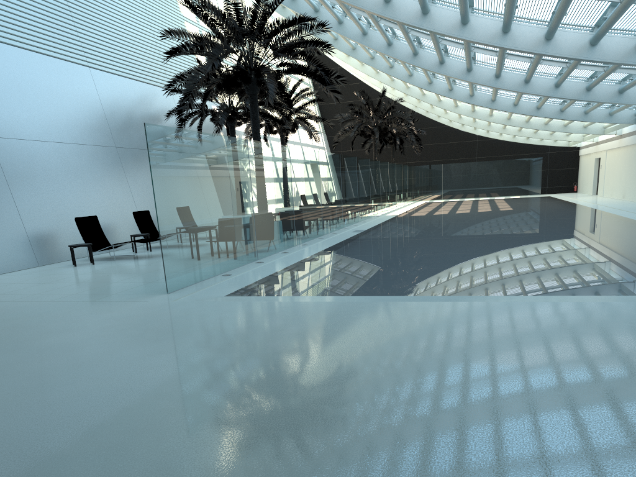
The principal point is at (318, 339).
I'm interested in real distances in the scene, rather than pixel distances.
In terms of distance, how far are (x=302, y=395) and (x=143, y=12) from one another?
22573mm

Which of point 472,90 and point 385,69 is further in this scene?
point 385,69

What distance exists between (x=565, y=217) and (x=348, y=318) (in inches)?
637

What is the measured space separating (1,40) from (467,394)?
16163 millimetres

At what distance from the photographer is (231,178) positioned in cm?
1114

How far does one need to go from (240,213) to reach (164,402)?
26.3 ft

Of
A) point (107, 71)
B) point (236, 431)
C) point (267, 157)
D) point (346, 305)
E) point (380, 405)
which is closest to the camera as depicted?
point (236, 431)

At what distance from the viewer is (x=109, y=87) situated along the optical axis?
1820 cm

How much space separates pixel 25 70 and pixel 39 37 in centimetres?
154

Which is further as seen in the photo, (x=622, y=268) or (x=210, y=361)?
(x=622, y=268)

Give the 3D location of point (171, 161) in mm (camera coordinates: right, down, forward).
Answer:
(-2419, -2946, 8957)

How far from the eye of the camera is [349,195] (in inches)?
840

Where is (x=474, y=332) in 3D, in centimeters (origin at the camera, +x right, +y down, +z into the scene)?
(164, -7, 565)

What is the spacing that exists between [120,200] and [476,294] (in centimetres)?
1370

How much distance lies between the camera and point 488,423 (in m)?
3.55

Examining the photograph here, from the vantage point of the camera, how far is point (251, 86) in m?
14.7

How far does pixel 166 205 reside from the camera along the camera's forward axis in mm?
8820

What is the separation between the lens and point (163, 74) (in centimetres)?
2167

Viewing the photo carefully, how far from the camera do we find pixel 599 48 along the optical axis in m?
12.0

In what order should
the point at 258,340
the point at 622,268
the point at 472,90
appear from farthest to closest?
the point at 472,90, the point at 622,268, the point at 258,340

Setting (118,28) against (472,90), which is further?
(472,90)

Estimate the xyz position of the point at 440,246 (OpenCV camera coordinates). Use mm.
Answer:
(3052, -2314, 13474)

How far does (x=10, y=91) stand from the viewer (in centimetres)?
1419
